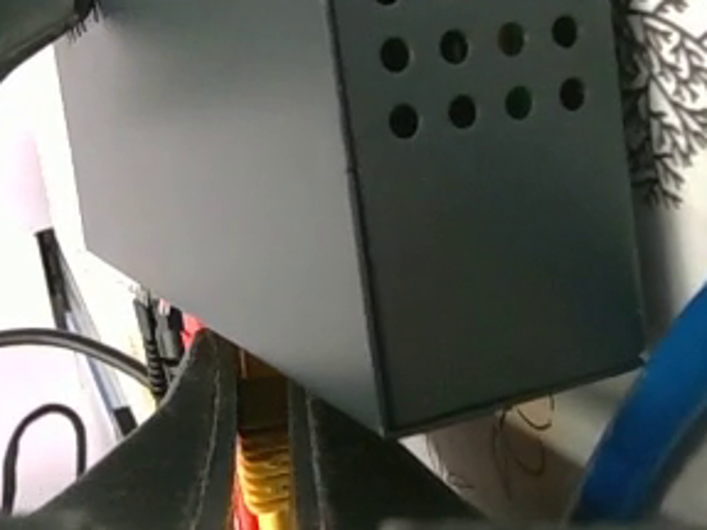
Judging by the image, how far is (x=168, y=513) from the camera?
0.08 meters

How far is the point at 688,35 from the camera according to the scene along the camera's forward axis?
0.254 feet

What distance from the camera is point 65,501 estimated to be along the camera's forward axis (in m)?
0.08

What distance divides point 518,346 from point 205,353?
6.2 cm

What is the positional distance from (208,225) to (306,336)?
0.098 feet

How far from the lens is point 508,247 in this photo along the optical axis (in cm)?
7.7

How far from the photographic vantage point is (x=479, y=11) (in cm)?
7.4

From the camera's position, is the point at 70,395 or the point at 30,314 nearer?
the point at 30,314

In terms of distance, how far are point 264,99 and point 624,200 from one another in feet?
0.11

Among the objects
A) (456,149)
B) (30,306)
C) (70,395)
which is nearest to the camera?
(456,149)

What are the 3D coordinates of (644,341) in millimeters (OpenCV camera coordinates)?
(24, 6, 84)

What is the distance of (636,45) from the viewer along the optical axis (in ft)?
0.27

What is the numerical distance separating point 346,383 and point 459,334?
0.040ft

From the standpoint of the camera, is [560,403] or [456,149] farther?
[560,403]

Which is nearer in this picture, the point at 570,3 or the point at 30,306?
the point at 570,3

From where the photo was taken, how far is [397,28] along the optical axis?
72 mm

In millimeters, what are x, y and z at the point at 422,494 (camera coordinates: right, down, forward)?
(6, 20, 87)

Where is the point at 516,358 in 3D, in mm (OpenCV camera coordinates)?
(13, 7, 79)

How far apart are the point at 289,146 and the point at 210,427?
0.111ft

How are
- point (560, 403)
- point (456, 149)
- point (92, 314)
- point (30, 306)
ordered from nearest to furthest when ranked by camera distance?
point (456, 149) → point (560, 403) → point (92, 314) → point (30, 306)

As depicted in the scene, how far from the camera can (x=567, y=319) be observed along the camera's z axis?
8.0cm

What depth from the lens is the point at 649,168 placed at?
0.09m
